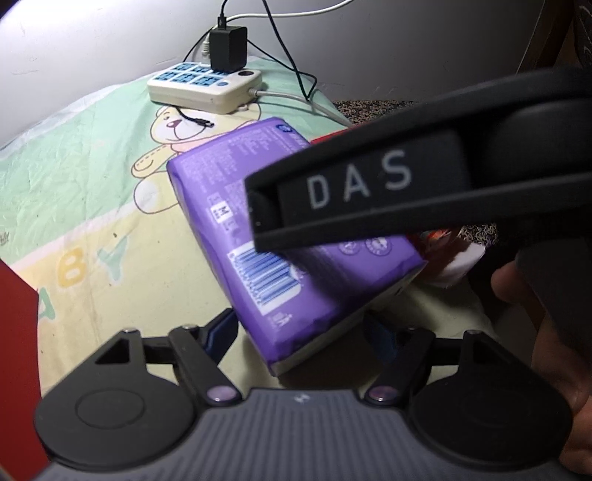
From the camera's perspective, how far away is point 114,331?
150 mm

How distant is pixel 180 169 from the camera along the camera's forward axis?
149 mm

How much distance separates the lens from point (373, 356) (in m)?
0.163

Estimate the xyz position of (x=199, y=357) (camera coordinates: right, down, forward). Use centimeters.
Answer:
(-3.3, 3.5, 7.7)

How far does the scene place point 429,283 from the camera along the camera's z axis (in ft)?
0.623

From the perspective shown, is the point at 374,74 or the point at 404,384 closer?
the point at 404,384

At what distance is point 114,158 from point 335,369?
304 mm

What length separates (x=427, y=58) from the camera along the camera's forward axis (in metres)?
0.550

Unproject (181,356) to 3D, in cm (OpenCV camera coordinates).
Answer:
(-4.0, 3.5, 7.6)

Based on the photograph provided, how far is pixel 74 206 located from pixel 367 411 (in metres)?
0.301

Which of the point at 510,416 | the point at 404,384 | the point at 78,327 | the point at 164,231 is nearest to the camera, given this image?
the point at 510,416

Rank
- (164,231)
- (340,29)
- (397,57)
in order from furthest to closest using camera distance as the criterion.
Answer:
(397,57), (340,29), (164,231)

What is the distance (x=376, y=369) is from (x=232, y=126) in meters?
0.278

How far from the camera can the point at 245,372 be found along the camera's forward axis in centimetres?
15.0

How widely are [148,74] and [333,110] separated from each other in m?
0.341

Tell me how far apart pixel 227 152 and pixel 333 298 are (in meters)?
0.108

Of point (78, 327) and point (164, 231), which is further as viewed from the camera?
point (164, 231)

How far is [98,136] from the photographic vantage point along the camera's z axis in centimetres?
26.7

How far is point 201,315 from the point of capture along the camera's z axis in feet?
0.549

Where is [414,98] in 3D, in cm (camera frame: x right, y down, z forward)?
(30.8, -42.0, 65.6)

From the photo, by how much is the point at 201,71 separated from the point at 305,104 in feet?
0.520

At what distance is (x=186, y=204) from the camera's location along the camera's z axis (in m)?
0.143

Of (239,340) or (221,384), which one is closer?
(221,384)
